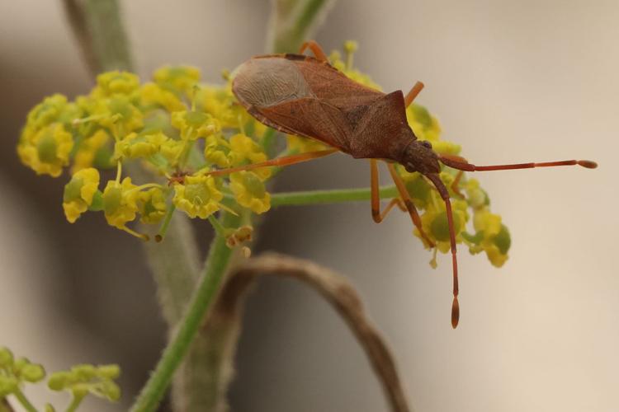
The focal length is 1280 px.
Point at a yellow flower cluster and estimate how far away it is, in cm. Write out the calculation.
Location: (209, 144)
Edges: (24, 128), (486, 197)
Size in the image = √((486 - 24)² + (197 - 128)²) = 467 px
Physical size ≈ 2.7 cm
Depth = focal length × physical size / size in the image = 1280 × 2.7 / 467 = 7.4 cm
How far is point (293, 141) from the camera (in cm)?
7.9
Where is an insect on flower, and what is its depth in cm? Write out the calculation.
Location: (351, 130)
Edges: (242, 64), (595, 166)
Size in the image = √((595 - 242)² + (166 - 64)²) = 367 px
Physical size ≈ 2.3 cm
Depth = focal length × physical size / size in the image = 1280 × 2.3 / 367 = 8.0 cm
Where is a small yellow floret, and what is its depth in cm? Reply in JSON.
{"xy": [80, 193], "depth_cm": 6.9}
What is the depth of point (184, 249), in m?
0.08
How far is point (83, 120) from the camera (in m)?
0.07
